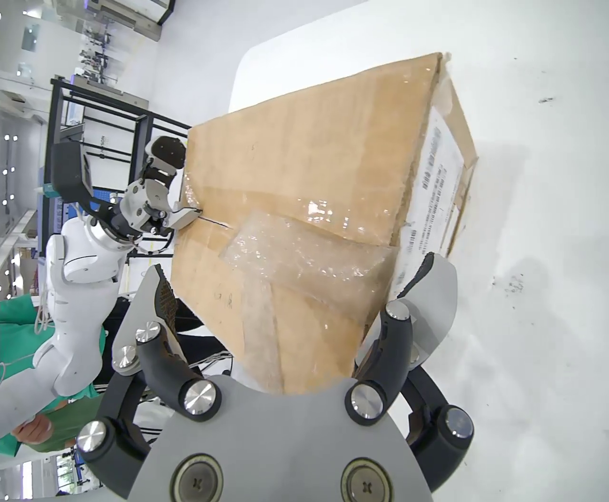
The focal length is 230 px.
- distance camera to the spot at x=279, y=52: 446 millimeters
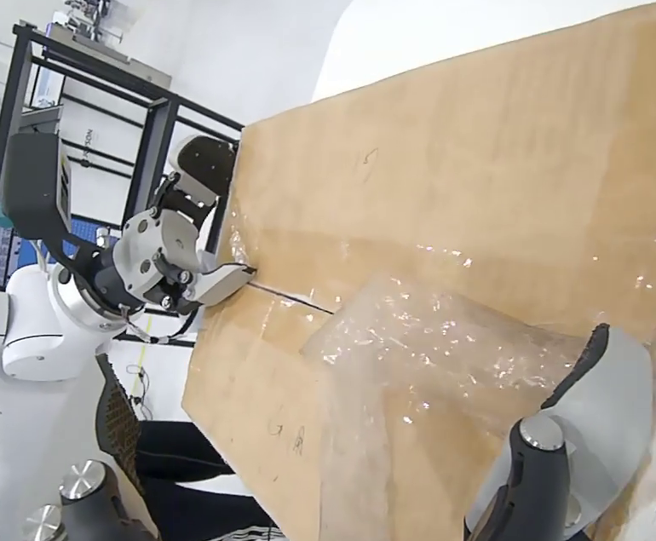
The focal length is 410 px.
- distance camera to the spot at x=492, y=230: 143 millimeters
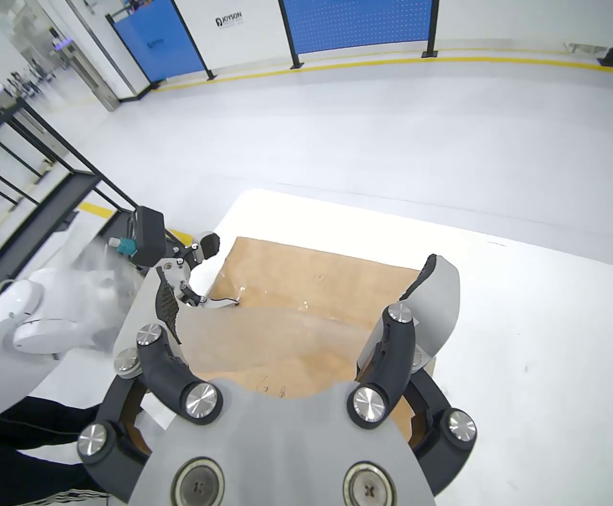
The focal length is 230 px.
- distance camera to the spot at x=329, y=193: 1510 millimeters
